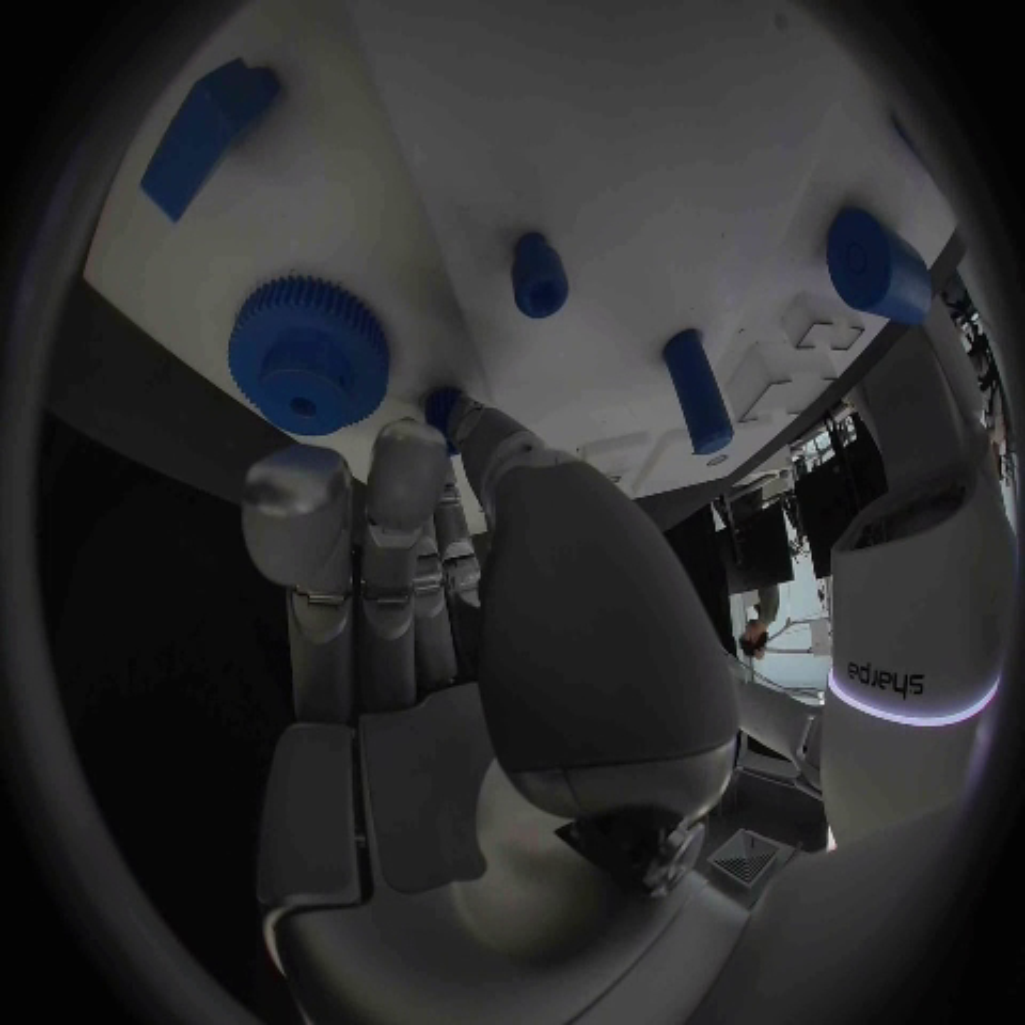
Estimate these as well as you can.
The real-world length of the short blue peg at (539, 274) comes to approximately 0.7 inches.
Of the longer blue cylinder at (697, 387) and the short blue peg at (539, 274), the more distant from the viewpoint is the longer blue cylinder.
From where the picture was taken, the blue gear at (308, 357) is about 2.8 inches away.
